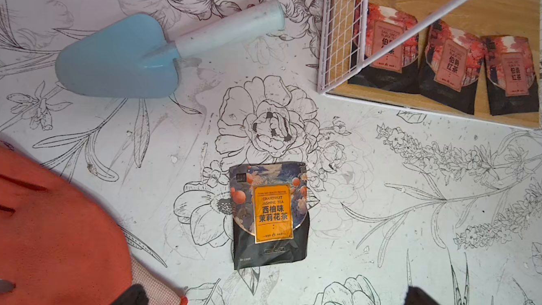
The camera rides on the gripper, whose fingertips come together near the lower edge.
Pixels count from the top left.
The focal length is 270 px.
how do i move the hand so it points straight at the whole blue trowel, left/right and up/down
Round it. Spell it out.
fourteen centimetres left; four centimetres up
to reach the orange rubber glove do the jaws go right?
no
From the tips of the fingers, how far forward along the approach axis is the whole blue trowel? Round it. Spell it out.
eighteen centimetres
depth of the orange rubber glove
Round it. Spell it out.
twenty-two centimetres
